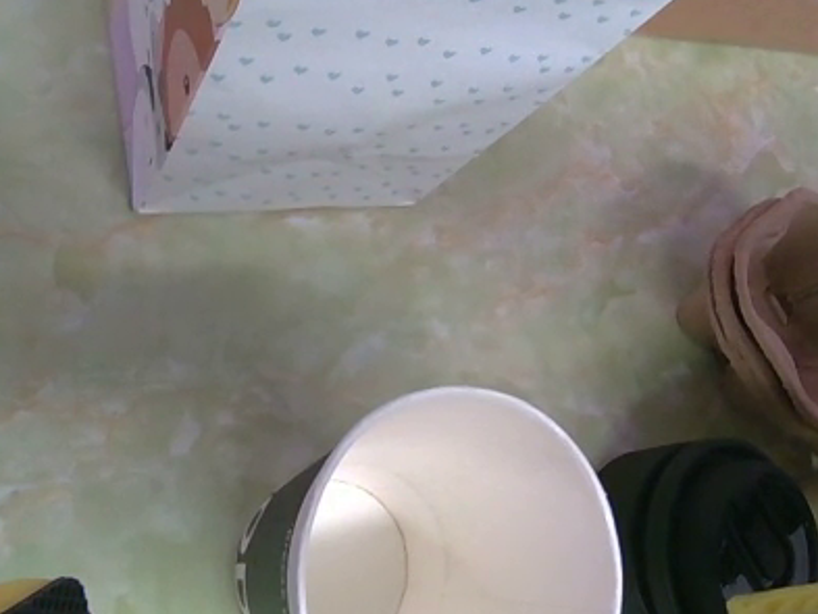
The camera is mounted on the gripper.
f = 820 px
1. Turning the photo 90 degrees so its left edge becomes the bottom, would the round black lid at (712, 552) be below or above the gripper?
above
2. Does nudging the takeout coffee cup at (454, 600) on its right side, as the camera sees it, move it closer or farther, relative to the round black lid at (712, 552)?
farther
